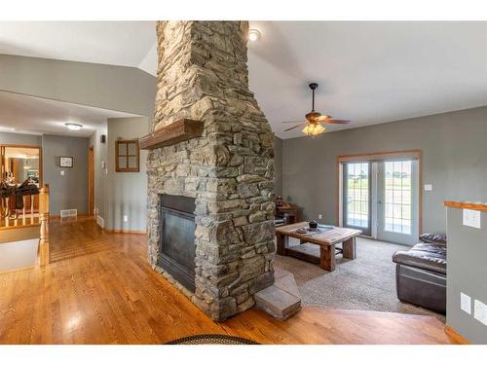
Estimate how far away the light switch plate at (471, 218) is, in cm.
157.8
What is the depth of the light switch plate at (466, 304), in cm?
163.3
